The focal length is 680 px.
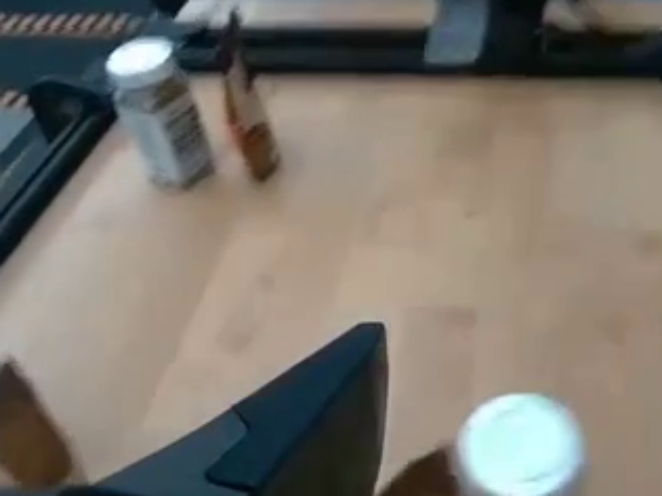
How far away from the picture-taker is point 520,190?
1.671 feet

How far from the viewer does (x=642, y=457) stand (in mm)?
340

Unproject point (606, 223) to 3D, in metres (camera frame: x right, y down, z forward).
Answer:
(0.199, -0.018, 0.467)

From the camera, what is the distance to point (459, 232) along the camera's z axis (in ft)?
1.600

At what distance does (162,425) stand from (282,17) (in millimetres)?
494

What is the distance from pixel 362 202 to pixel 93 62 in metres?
2.353

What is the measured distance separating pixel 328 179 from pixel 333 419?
0.481 m

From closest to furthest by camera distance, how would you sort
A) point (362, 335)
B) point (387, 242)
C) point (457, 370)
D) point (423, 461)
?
point (362, 335), point (423, 461), point (457, 370), point (387, 242)

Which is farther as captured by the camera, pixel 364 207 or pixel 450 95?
pixel 450 95

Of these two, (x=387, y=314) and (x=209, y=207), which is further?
(x=209, y=207)

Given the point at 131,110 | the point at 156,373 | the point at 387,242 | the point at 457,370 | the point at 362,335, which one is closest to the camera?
the point at 362,335

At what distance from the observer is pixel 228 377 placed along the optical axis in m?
0.430

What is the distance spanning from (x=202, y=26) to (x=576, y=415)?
1.816 feet

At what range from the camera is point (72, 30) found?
9.319 ft

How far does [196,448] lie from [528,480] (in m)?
0.198

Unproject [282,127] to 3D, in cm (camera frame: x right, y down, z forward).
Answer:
(-4.0, -10.6, 61.9)

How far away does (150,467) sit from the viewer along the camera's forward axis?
0.067 metres

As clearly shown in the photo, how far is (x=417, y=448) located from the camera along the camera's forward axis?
371 millimetres

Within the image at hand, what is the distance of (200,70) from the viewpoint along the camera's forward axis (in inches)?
27.72

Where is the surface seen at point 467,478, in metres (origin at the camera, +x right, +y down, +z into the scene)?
(0.051, 0.085, 0.248)

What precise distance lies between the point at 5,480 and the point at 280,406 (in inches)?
10.71

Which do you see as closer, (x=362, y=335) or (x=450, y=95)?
(x=362, y=335)

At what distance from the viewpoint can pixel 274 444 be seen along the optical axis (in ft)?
0.227
